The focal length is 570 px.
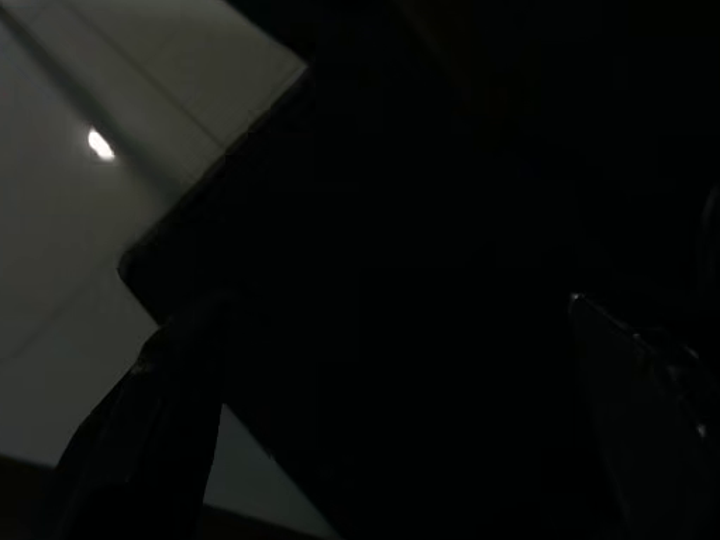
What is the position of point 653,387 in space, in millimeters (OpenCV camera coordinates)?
(43, 17, 81)

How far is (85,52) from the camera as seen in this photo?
1.019 meters

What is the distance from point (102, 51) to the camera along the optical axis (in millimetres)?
1011

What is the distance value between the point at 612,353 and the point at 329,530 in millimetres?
726

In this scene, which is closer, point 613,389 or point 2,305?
point 613,389

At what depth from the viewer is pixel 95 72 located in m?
1.002

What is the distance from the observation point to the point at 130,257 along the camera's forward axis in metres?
0.893

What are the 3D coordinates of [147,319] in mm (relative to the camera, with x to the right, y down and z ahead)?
(-324, 74, 862)

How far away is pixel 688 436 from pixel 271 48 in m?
0.960

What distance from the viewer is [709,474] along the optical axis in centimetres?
7.0

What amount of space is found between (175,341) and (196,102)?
0.931m

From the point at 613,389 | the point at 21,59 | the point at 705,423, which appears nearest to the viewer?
the point at 705,423

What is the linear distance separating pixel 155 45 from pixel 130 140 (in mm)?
186

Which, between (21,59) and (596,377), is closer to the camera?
(596,377)

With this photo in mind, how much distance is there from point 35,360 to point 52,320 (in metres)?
0.065

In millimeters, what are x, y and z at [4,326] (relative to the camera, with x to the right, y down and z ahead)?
(-580, 91, 916)

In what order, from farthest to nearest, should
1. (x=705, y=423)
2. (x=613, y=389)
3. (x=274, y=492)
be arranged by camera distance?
1. (x=274, y=492)
2. (x=613, y=389)
3. (x=705, y=423)

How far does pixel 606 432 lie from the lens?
9.8 centimetres

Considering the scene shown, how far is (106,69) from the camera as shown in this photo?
3.273ft

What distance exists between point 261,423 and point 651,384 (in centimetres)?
75.1

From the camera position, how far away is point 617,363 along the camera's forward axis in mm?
93

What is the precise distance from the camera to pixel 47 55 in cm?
103.8

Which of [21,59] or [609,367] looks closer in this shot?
[609,367]
